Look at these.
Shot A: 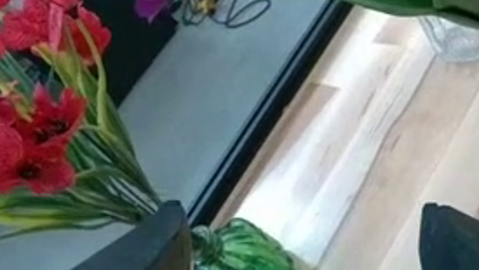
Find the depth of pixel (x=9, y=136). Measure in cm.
~18.3 centimetres

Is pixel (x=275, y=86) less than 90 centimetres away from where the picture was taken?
yes

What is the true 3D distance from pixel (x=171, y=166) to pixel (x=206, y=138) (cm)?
~18.5 centimetres

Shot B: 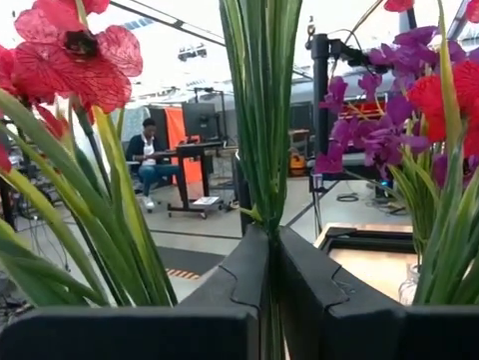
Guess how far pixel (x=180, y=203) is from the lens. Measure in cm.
~471.2 centimetres

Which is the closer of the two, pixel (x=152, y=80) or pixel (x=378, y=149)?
pixel (x=378, y=149)

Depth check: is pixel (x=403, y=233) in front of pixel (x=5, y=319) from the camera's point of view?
yes

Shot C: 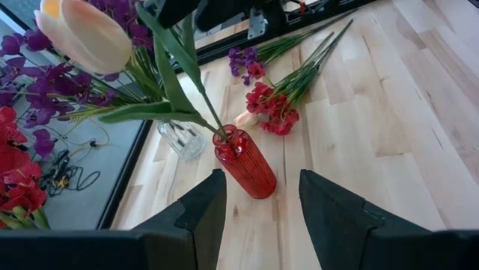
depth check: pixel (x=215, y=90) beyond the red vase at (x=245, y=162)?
yes

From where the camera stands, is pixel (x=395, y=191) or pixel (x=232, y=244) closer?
pixel (x=395, y=191)

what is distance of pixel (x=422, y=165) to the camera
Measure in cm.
~30.7 centimetres

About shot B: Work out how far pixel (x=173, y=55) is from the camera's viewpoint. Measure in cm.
~458.6 centimetres

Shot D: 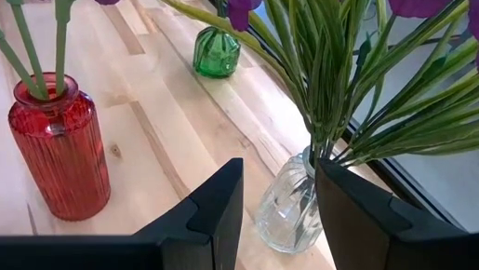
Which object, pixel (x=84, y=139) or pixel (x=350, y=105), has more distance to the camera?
pixel (x=84, y=139)

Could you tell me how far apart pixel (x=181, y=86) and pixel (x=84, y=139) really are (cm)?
~21.4 centimetres

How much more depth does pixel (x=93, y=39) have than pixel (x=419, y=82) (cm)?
~31.5 centimetres

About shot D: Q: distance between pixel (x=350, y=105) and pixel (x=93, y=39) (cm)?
~42.9 centimetres

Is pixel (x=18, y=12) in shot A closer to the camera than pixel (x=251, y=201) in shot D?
yes

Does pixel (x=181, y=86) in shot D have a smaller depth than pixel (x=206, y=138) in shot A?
yes

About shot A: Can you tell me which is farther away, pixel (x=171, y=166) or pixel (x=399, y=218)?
pixel (x=171, y=166)

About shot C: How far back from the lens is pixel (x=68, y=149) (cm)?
~269.2 centimetres

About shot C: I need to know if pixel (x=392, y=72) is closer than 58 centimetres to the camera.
yes

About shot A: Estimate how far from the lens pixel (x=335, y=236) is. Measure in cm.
~43.2 centimetres

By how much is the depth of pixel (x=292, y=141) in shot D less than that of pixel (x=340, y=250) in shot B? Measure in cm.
26.2 centimetres

